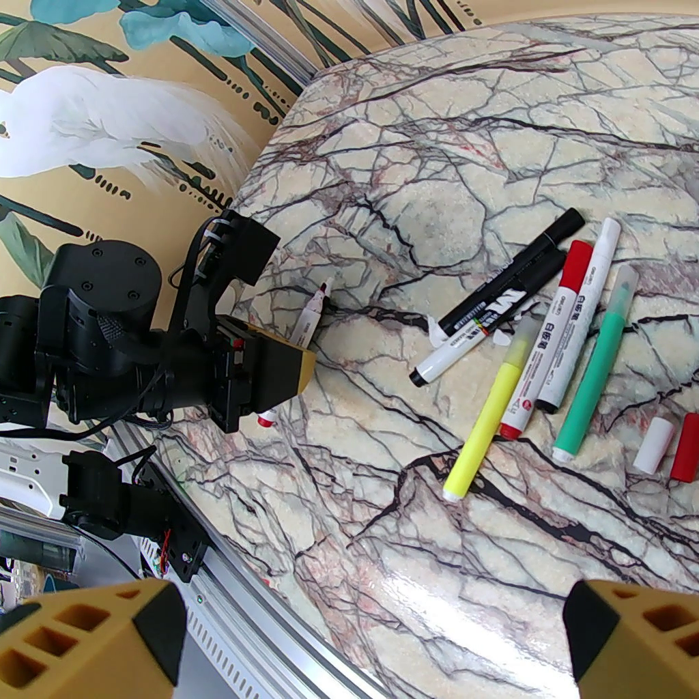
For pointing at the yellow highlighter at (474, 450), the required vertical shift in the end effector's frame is down.
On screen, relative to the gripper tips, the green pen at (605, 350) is higher.
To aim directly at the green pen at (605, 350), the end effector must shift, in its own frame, down.
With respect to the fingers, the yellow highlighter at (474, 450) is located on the right.
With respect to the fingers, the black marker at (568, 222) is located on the right.
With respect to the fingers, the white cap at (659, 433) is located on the right.
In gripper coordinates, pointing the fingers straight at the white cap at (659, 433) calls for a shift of 15.6 cm right and 5.5 cm down.
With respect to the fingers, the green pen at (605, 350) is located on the right.
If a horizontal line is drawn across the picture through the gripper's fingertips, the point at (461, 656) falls below it.
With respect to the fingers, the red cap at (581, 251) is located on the right.
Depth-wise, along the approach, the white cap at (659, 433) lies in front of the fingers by 11.7 cm.
